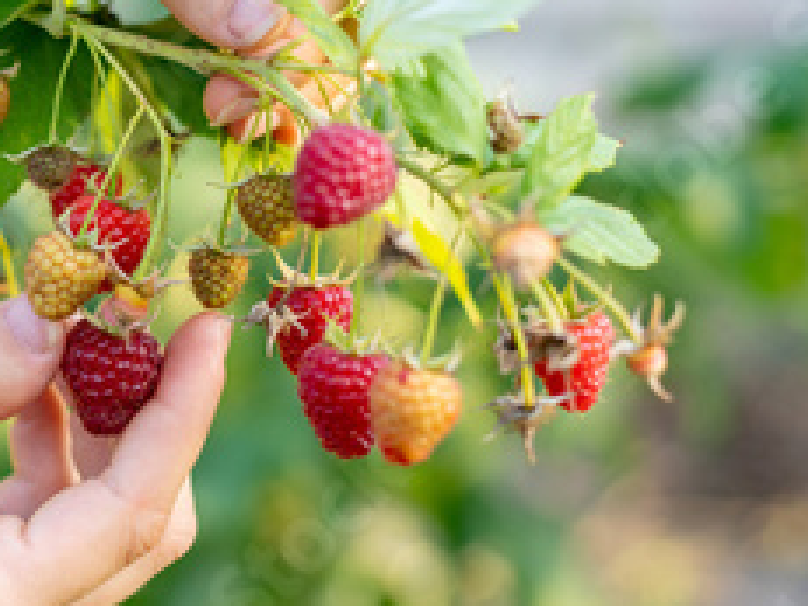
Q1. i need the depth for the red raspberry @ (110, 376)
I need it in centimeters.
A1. 50 cm

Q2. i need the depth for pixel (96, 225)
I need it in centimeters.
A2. 48 cm

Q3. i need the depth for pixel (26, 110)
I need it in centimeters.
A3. 50 cm

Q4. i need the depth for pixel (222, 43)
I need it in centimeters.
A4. 48 cm

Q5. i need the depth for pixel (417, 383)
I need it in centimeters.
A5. 44 cm

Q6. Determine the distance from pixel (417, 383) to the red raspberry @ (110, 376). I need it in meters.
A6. 0.08 m

